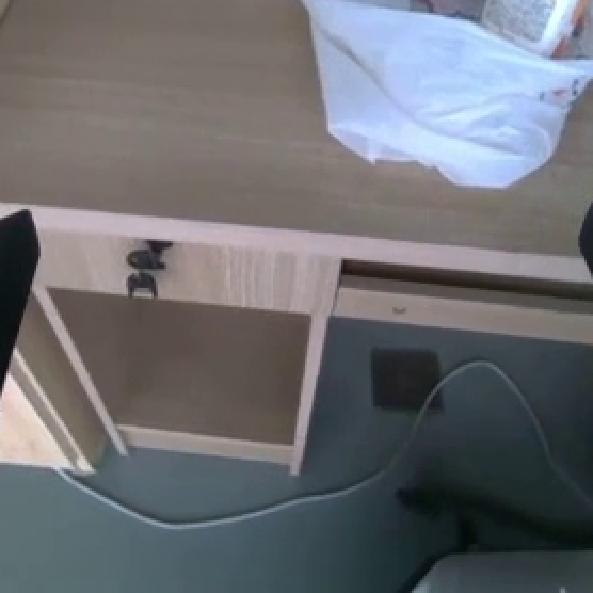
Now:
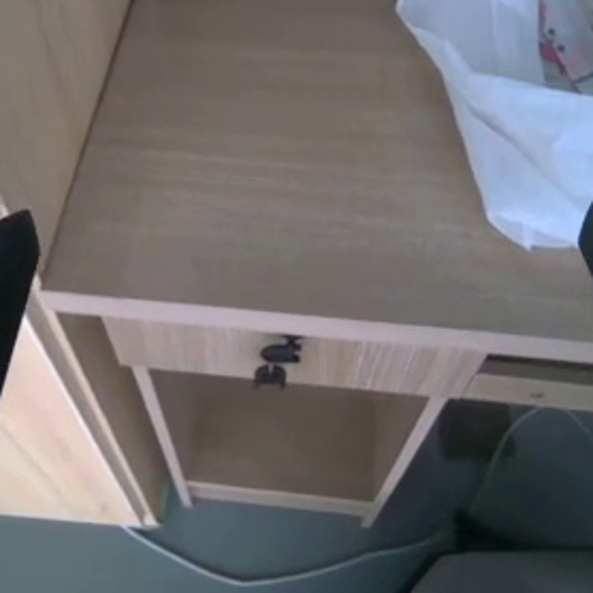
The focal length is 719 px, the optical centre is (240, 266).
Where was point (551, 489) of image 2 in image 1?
[475, 440]
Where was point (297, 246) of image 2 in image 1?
[162, 159]
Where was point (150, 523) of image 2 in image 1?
[84, 468]
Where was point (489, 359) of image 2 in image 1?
[347, 269]
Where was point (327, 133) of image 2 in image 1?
[203, 62]
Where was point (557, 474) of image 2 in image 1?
[482, 426]
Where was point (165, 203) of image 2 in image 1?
[44, 122]
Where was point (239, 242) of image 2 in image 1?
[109, 155]
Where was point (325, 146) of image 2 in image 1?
[200, 73]
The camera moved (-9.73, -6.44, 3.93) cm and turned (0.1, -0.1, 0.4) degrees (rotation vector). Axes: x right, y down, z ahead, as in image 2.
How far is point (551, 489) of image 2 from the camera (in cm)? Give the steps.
In image 1: (475, 440)
Lens distortion: small
Without the rotation = (475, 440) rotated by (-0.1, 0.1, -0.4) degrees = (478, 440)
Parallax in x = 478 - 551 = -73 px
Pixels from centre = 478 - 240 = 238 px
Depth = (focal length · move right - pixels from centre · move ahead) / parallax = (719 · (-9.73) - 238 · 3.93) / (-73) = (-6995.87 - 935.34) / (-73) = -7931.21 / (-73) = 108.6 cm
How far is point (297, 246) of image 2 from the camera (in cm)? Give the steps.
In image 1: (162, 159)
Lens distortion: small
Without the rotation = (162, 159) rotated by (-0.1, 0.1, -0.4) degrees = (163, 161)
Parallax in x = 163 - 297 = -134 px
Pixels from centre = 163 - 240 = -77 px
Depth = (focal length · move right - pixels from centre · move ahead) / parallax = (719 · (-9.73) - (-77) · 3.93) / (-134) = (-6995.87 - (-302.61)) / (-134) = -6693.26 / (-134) = 49.9 cm
